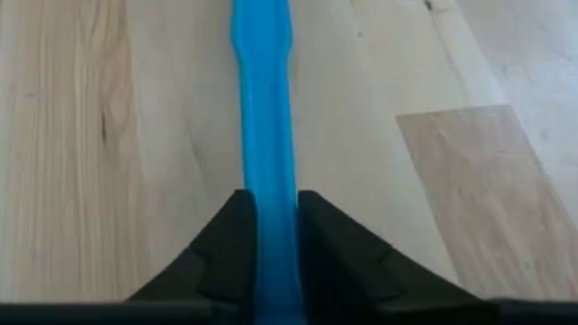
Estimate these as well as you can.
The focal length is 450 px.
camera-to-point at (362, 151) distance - 13.1 cm.
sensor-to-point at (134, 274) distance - 10.4 cm.
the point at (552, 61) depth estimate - 16.2 cm.
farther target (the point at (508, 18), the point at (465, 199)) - The point at (508, 18).
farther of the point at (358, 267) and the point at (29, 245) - The point at (29, 245).
